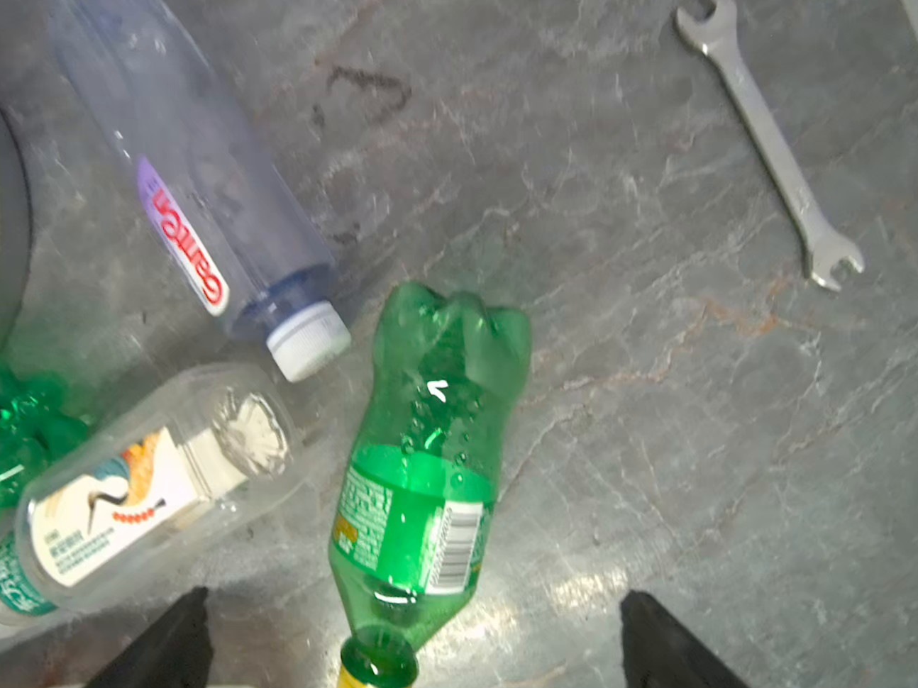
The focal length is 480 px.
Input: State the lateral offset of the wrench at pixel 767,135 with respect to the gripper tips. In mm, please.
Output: right: 151 mm
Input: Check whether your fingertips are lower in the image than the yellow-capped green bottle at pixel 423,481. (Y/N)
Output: Y
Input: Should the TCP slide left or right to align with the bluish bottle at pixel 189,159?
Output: left
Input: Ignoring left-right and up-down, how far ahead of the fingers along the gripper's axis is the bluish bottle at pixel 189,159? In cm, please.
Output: 13.6 cm
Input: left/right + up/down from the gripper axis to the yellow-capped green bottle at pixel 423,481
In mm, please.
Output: left: 1 mm, then down: 26 mm
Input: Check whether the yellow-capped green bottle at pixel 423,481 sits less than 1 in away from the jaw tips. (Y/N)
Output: N
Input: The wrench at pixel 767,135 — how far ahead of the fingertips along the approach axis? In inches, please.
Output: 6.6 in
